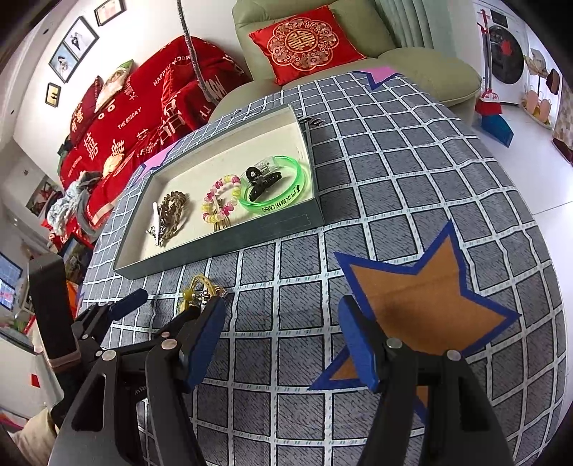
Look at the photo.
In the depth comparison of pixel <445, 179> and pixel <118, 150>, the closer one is pixel <445, 179>.
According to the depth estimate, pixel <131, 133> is 1294 mm from the camera.
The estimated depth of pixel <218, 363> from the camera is 160 mm.
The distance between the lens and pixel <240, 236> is 195 mm.
